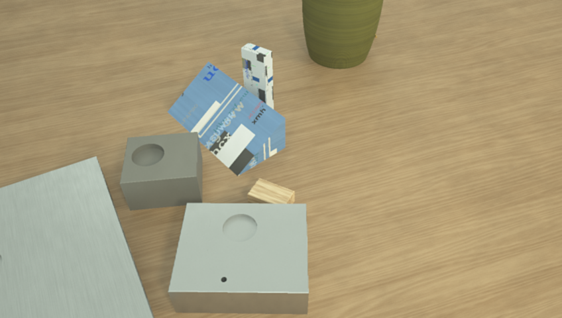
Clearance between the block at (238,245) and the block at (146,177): 2.4 centimeters
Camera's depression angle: 45°
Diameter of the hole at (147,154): 2.9 centimeters
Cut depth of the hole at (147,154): 0.6 centimeters
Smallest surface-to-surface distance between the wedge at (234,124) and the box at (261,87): 0.5 centimeters
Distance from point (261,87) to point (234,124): 4.7 centimeters
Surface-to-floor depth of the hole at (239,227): 0.3 centimeters
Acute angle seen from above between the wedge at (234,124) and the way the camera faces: 40°
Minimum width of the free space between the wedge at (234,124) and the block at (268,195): 2.7 centimeters
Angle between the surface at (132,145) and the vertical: 90°
